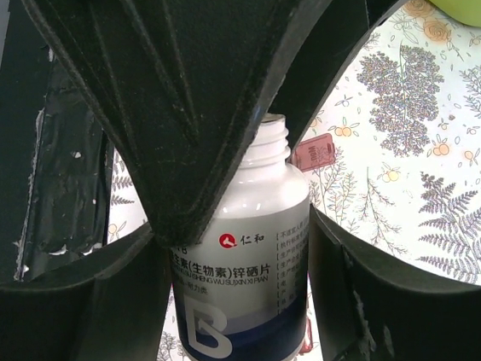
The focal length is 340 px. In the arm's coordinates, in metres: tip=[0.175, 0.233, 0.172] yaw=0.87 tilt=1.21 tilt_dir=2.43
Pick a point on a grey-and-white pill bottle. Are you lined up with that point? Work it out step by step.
Grey-and-white pill bottle: at (240, 281)
Spot straight below the gripper: (241, 215)
Error right in the image: about 0.001 m
Error up in the image: about -0.029 m
Image right, in the arm's axes = (cos(yaw), sin(yaw)) = (cos(0.87), sin(0.87)) = (0.645, 0.764)
Image up, in the arm's axes = (-sin(yaw), cos(yaw)) = (-0.764, 0.645)
Move = error right * image right + error up * image up = 0.001 * (0.645, 0.764) + (-0.029) * (-0.764, 0.645) = (0.023, -0.018) m
Goal = tip + move = (0.175, 0.233) + (0.023, -0.018) = (0.198, 0.215) m
Length of the move = sqrt(0.023^2 + (-0.018)^2) = 0.029 m
Lined up (within 0.02 m)? 0.029 >= 0.02, so no
